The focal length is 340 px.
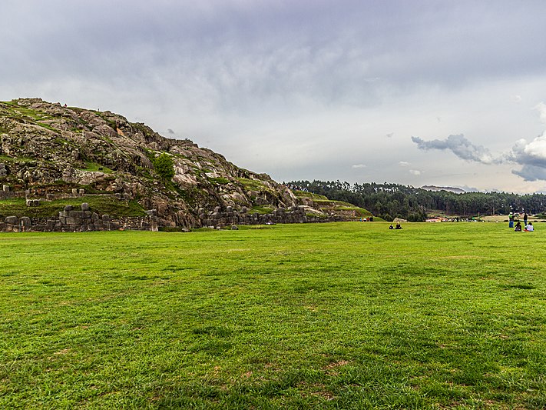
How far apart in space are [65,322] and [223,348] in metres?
4.09

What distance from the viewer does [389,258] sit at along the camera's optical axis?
17.3 m

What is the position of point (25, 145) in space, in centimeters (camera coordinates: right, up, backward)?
(-3893, 928, -5179)

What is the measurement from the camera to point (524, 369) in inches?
204

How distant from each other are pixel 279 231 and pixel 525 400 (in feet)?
129

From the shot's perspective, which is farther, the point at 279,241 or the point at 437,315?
the point at 279,241

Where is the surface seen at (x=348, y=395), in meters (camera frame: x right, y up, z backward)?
(1.02, -2.60, -4.62)

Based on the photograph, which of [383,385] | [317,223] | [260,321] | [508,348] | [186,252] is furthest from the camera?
[317,223]

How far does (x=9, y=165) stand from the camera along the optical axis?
148 feet

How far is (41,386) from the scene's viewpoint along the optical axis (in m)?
4.81

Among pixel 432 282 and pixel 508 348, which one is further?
pixel 432 282

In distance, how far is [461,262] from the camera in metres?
15.3

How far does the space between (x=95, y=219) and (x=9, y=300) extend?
112ft

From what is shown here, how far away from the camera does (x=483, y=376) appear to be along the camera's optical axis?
505cm

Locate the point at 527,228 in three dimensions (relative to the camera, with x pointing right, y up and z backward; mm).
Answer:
(25490, -2329, -34545)

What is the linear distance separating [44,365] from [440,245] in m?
22.9

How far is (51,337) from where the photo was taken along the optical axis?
21.7 feet

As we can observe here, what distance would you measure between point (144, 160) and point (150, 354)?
75.7 metres

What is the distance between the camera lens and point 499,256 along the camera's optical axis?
16896 millimetres

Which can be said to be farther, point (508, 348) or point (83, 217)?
point (83, 217)

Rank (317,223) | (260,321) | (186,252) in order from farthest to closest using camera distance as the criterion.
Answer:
(317,223) → (186,252) → (260,321)

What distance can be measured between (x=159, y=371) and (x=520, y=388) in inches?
205

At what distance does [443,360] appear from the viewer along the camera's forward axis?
5.60 m
